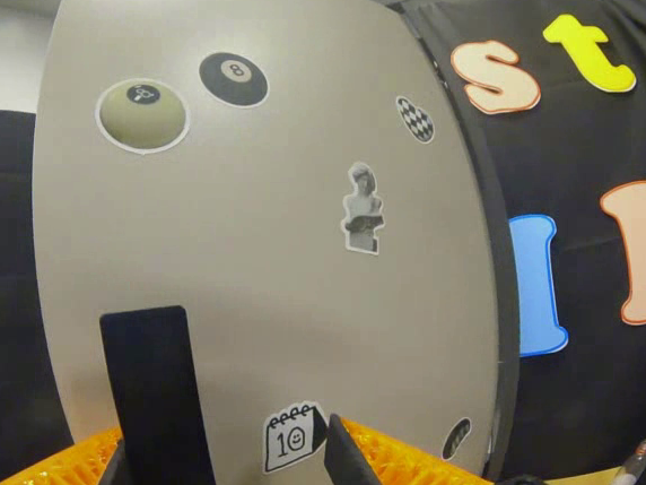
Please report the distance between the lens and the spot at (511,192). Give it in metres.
0.605 metres.
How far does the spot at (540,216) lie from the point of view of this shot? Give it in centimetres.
The camera is 57.5 centimetres from the spot at (540,216).
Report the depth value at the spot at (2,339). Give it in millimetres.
I'd estimate 730 millimetres.
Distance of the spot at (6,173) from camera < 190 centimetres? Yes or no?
yes
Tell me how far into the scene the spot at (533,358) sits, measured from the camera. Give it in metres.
Roughly 0.567 metres.
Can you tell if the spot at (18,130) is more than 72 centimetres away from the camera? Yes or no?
yes
